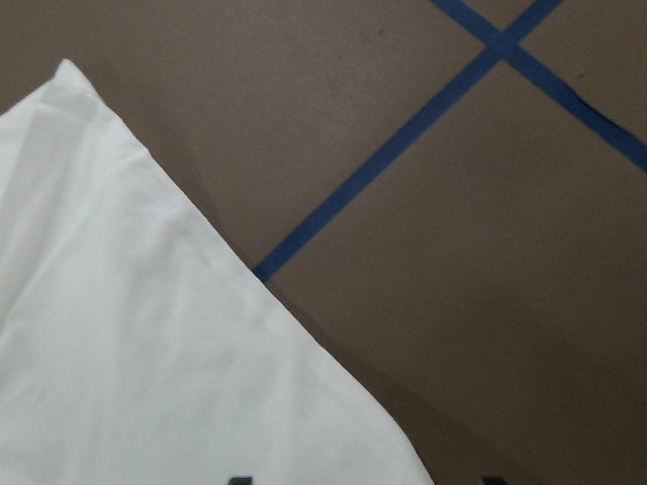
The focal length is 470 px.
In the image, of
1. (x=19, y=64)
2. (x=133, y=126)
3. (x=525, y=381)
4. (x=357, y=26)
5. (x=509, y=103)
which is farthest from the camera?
(x=19, y=64)

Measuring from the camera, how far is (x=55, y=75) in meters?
0.287

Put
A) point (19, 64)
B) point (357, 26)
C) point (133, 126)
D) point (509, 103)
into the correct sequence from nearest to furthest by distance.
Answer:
point (509, 103)
point (357, 26)
point (133, 126)
point (19, 64)

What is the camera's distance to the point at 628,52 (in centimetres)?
21.4

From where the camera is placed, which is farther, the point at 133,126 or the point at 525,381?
the point at 133,126

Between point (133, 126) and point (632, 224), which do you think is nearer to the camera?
point (632, 224)

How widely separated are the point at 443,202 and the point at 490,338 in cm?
6.6

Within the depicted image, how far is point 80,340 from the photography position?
24.6cm

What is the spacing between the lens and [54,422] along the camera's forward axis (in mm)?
243

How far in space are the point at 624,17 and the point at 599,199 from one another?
0.290 ft

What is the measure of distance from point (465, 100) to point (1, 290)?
0.278 metres

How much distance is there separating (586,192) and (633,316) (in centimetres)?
5.6

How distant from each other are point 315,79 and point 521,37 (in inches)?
4.06

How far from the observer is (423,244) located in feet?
0.724

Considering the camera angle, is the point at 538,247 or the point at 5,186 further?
the point at 5,186

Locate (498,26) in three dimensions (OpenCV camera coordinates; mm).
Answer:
(86, -106, 230)

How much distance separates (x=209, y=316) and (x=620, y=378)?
18.4cm

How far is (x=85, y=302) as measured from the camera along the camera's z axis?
0.817 ft

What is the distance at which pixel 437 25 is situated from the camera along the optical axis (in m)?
0.237

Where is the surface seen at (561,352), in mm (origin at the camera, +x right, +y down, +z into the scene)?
(101, 47, 199)

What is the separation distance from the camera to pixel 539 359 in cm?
20.1

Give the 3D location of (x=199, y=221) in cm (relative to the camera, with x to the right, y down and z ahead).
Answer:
(-6.5, -1.0, 24.5)

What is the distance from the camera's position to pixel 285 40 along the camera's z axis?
10.09 inches
